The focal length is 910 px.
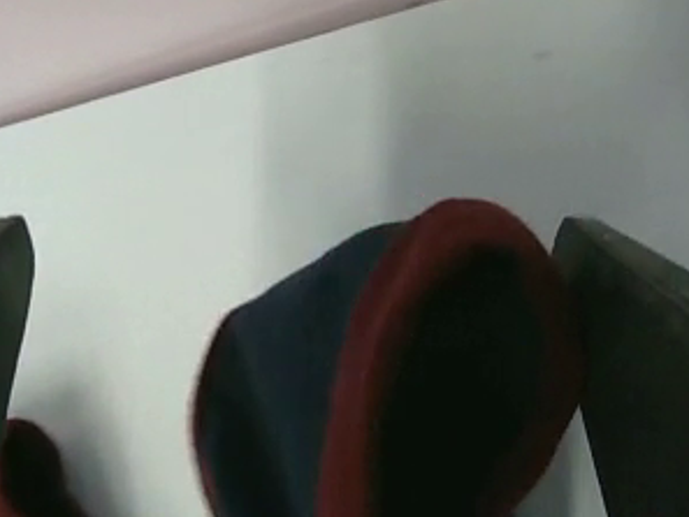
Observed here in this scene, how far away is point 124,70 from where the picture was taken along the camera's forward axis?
10.48 inches

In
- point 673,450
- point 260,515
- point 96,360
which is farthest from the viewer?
point 96,360

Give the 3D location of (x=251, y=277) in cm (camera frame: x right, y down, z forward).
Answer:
(-2.5, 0.5, 23.9)

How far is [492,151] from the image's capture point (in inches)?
7.92

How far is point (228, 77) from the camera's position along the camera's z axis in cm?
25.2

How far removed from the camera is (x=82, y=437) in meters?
0.273

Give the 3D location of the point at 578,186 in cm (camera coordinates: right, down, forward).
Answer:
(4.8, -1.5, 18.9)

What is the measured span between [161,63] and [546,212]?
0.127 meters

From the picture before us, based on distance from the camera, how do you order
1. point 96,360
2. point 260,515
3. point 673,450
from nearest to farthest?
point 673,450 < point 260,515 < point 96,360

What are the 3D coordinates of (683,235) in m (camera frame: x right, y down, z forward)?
(0.064, -0.005, 0.175)

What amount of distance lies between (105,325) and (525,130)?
14.3 centimetres

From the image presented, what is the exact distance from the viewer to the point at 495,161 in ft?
0.658

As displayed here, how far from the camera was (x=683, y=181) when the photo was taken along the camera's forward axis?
17.6cm

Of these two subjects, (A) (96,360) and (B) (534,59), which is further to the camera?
(A) (96,360)

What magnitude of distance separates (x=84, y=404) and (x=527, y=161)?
0.156 meters

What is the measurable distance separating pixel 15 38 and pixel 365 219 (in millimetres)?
111

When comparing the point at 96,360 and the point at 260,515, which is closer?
the point at 260,515

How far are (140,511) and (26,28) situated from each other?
5.36 inches

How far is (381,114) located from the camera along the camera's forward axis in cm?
22.0

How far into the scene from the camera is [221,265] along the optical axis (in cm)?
24.6

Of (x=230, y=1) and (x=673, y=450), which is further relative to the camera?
(x=230, y=1)

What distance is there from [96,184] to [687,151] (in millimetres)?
180

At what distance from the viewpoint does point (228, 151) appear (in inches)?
9.85
